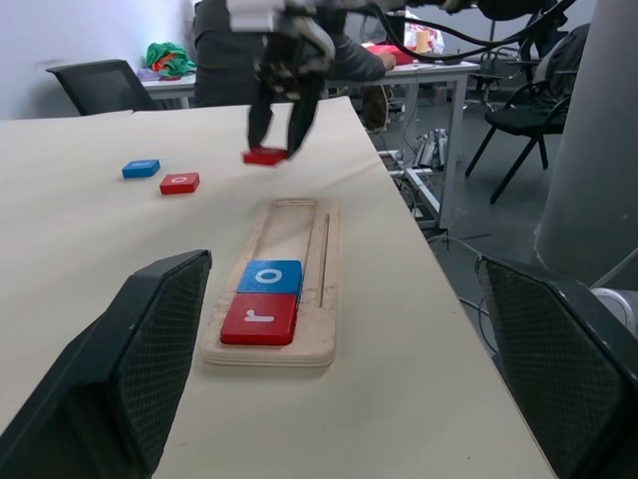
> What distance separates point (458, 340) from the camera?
~18.7 cm.
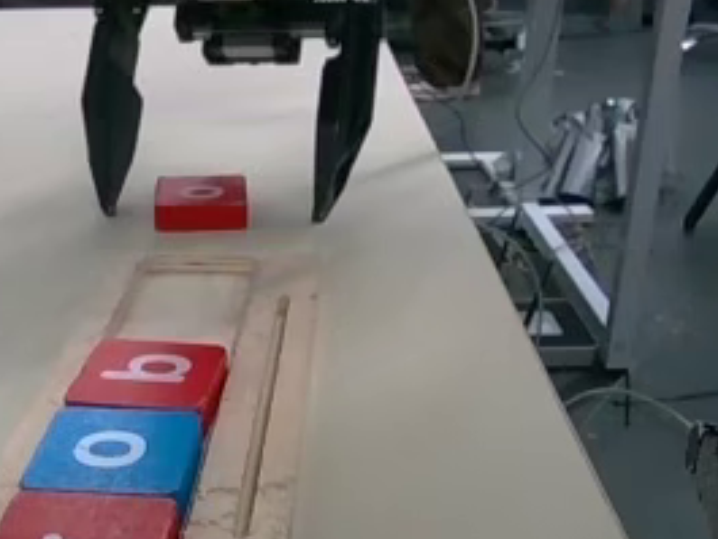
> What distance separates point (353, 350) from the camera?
~29.9 cm.
